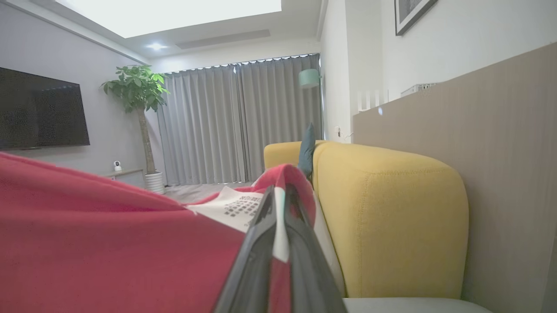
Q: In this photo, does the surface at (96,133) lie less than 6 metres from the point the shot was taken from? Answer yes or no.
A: Yes
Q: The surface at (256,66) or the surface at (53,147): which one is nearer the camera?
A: The surface at (53,147)
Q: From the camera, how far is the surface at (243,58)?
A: About 3.68 metres
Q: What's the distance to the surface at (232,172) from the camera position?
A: About 4.02 metres
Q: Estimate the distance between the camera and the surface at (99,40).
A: About 2.76 metres
